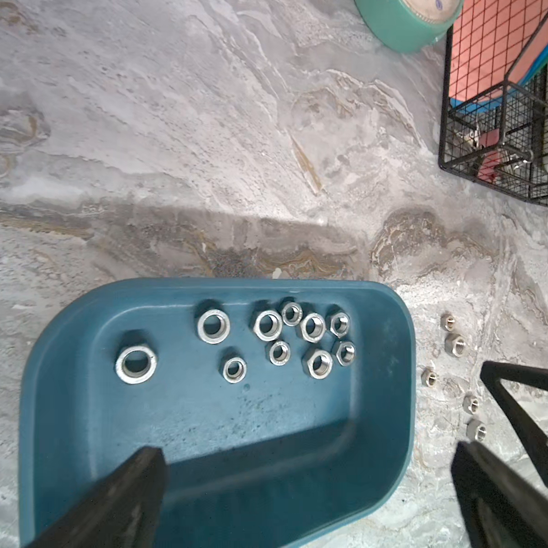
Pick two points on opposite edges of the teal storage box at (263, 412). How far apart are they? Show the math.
Physical size ≈ 24.6 cm
Edges: (20, 410), (413, 414)
Apparent size = √((413 - 20)² + (414 - 410)²) = 393 px
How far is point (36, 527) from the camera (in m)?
0.138
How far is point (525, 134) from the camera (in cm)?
42.6
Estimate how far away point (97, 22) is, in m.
0.198
